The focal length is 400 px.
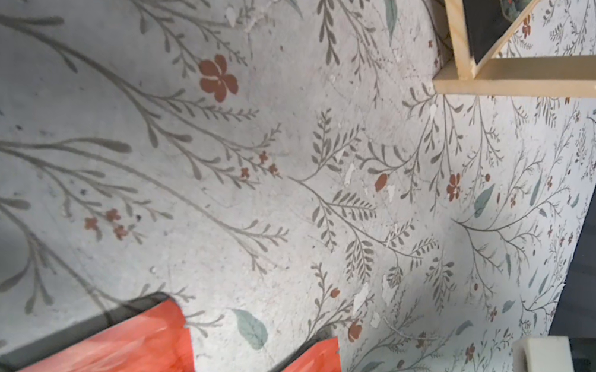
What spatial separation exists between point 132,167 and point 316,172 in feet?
0.25

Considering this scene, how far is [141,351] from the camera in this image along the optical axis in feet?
0.44

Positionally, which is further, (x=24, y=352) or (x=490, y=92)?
(x=490, y=92)

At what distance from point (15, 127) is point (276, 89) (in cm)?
8.3

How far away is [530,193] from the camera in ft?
1.18

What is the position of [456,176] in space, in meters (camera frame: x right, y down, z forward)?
(0.107, -0.005, 0.263)

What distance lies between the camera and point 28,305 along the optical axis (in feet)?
0.39

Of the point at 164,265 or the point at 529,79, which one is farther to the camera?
the point at 529,79

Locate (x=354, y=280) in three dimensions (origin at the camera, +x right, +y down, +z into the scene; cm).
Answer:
(3.1, 4.9, 21.0)

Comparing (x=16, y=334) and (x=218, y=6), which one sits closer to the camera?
(x=16, y=334)

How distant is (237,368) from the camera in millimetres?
167

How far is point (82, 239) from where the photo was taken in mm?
125

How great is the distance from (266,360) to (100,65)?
12.6 cm

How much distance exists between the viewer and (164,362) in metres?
0.14

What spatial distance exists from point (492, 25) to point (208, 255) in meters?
0.17

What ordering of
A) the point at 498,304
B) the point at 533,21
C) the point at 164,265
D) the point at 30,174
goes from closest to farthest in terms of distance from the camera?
the point at 30,174, the point at 164,265, the point at 533,21, the point at 498,304

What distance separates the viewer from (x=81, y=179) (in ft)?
0.41

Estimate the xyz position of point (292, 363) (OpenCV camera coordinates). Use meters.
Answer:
(-0.002, 0.080, 0.183)

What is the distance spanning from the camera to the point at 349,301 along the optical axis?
211 millimetres

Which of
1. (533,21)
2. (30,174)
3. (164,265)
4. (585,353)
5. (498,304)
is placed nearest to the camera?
(30,174)

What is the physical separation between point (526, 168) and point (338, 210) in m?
0.23

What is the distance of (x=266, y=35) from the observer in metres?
0.16
